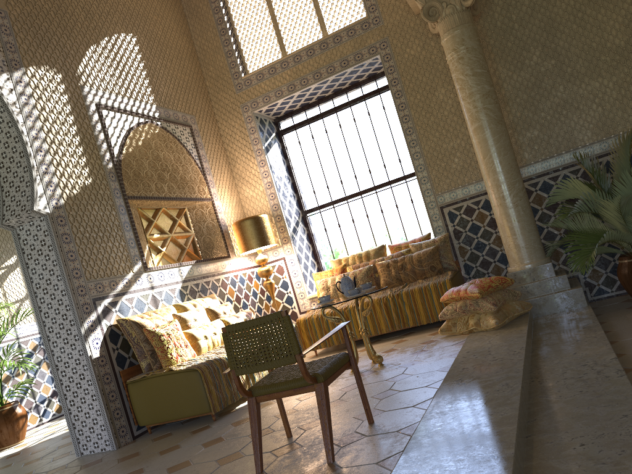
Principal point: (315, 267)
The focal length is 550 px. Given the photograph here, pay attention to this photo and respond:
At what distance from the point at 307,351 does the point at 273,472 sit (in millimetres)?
1014

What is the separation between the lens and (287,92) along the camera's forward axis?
1088 cm

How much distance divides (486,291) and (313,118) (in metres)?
6.01

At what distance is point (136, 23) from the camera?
9862 mm

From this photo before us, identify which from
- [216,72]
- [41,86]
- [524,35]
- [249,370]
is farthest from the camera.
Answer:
[216,72]

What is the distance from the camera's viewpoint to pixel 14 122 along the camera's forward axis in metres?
6.86

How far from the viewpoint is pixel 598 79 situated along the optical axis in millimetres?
8832

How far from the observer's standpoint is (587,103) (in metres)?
8.93

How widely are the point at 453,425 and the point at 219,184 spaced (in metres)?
7.94

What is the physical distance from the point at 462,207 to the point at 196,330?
5.18 meters

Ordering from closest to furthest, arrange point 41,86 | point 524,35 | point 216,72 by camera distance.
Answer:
1. point 41,86
2. point 524,35
3. point 216,72

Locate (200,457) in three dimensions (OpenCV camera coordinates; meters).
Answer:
(-1.13, 1.87, 5.38)

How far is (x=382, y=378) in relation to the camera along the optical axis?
6464 millimetres

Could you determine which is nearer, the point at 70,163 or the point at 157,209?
the point at 70,163

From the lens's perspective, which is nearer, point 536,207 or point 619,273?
point 619,273

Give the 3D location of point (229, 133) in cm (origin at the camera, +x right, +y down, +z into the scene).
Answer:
(-181, -281, 1147)

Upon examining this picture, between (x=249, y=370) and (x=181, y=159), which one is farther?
(x=181, y=159)

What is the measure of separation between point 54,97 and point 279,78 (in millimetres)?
4638

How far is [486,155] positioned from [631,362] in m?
4.25

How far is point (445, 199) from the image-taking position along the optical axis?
9.92 m

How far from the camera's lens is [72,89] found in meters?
7.95

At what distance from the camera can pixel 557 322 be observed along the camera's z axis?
24.8ft

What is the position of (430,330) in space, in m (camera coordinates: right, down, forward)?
(1.86, 1.02, 8.87)
